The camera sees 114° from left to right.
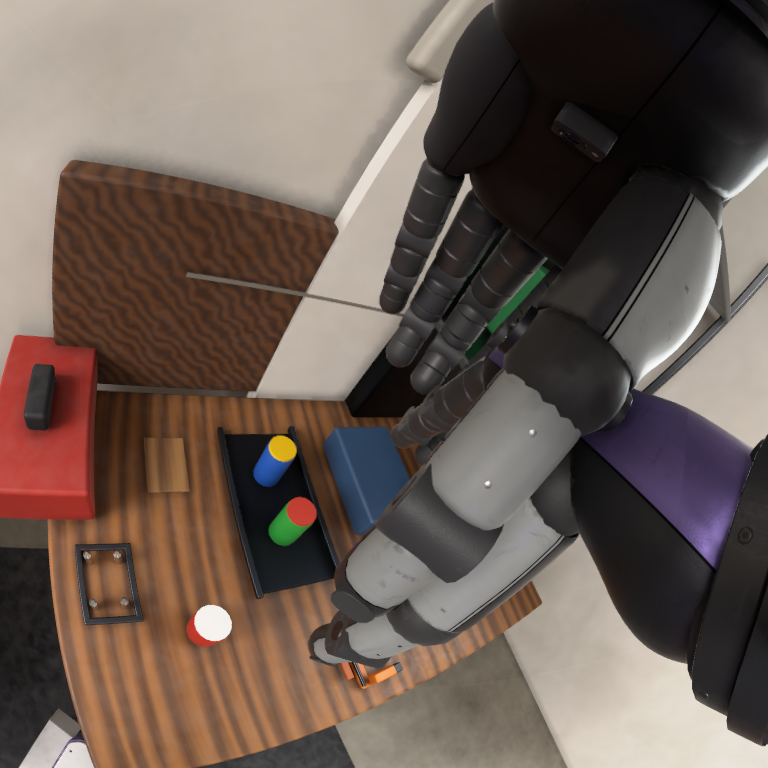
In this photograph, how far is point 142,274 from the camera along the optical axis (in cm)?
62.3

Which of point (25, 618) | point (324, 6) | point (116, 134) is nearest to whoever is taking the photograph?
point (324, 6)

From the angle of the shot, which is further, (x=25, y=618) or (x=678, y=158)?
(x=25, y=618)

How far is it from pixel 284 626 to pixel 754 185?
2.256 metres

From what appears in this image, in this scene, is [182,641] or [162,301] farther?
[162,301]

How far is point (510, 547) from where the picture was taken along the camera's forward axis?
4.56 inches

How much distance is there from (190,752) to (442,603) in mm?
719

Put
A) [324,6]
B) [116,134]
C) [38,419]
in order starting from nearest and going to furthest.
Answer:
[324,6], [116,134], [38,419]

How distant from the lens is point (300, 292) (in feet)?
2.681

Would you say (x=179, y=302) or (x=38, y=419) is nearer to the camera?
(x=38, y=419)

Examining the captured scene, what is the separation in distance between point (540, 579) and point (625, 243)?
6.875ft

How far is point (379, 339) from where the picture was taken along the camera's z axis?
1.055m

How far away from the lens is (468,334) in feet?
0.951

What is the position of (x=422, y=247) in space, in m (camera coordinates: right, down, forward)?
(0.025, -0.088, 0.238)

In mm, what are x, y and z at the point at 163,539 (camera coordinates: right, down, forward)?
(-449, 316, 656)

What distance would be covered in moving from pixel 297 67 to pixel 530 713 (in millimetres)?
2793

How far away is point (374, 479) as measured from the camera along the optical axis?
95.9 cm

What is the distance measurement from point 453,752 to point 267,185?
7.431 feet

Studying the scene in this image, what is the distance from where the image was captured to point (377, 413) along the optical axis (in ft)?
4.055

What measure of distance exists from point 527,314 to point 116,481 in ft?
2.828

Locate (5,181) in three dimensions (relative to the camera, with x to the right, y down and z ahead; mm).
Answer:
(-694, -371, 393)

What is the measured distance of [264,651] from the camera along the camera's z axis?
613 millimetres

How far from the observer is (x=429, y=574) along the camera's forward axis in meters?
0.109
